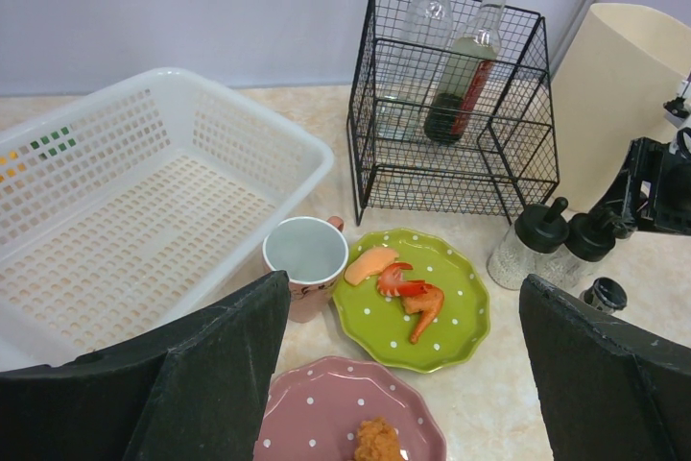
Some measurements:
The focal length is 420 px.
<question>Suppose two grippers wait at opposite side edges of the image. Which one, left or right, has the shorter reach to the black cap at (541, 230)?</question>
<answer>right</answer>
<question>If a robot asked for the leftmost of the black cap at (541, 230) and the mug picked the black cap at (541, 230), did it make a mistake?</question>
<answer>yes</answer>
